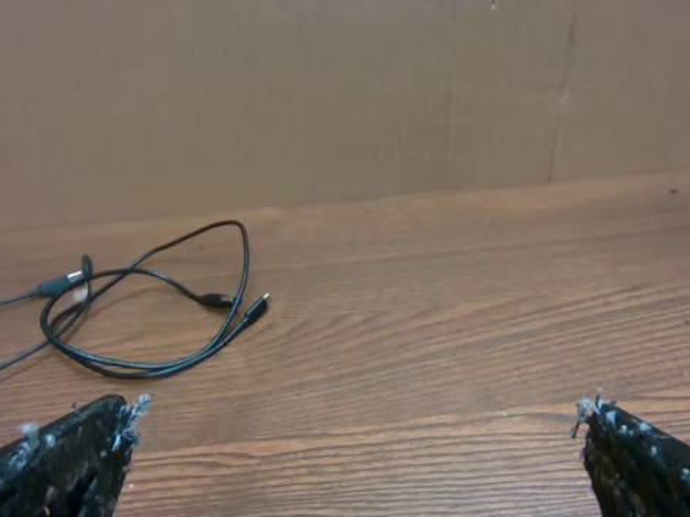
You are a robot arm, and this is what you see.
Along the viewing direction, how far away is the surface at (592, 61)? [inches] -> ~21.6 in
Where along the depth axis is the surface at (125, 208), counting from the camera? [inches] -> ~24.2 in
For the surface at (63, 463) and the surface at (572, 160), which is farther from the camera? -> The surface at (572, 160)
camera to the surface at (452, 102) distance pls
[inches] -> ~22.2 in
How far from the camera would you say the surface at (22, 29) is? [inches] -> ~20.1 in
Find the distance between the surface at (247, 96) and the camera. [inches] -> ~21.7 in
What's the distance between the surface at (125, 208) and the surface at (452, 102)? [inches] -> ~17.2 in
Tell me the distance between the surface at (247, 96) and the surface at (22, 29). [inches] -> ~9.5 in
